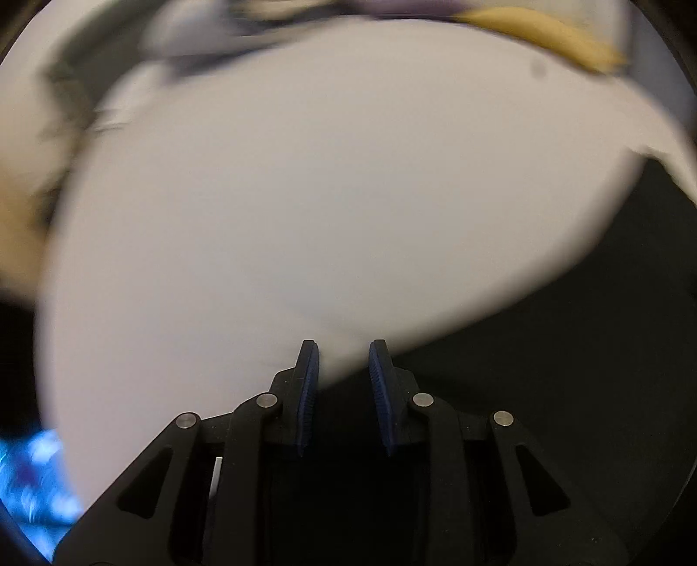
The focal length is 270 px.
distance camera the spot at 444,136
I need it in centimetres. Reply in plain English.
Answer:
The depth of the spot at 444,136 is 20.2 centimetres.
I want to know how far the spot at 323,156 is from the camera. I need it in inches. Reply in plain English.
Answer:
The depth of the spot at 323,156 is 8.4 inches.
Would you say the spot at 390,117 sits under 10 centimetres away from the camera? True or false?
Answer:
false
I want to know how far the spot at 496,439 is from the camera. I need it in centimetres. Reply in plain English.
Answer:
The estimated depth of the spot at 496,439 from the camera is 6.5 centimetres.
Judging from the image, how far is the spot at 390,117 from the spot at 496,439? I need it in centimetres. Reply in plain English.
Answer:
A straight line from the spot at 390,117 to the spot at 496,439 would be 25.7 centimetres long.
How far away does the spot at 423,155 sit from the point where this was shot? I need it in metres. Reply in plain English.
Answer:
The distance from the camera to the spot at 423,155 is 0.197 metres.
